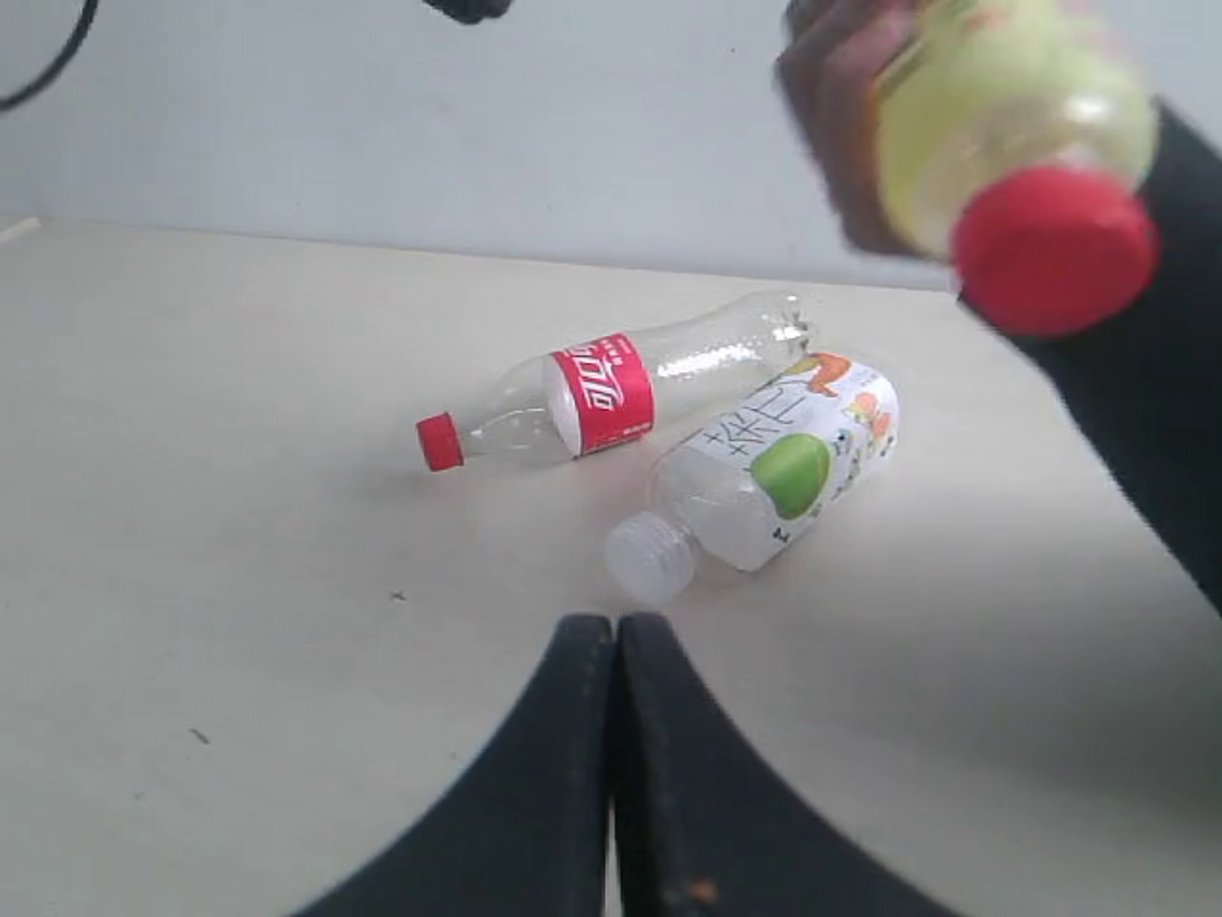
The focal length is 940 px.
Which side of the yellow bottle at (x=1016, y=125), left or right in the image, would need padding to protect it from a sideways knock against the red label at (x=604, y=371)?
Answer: left
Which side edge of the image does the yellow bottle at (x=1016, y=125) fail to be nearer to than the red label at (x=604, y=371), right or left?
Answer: left
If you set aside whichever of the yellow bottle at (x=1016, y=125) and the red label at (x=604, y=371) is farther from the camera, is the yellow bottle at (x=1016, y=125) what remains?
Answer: yes
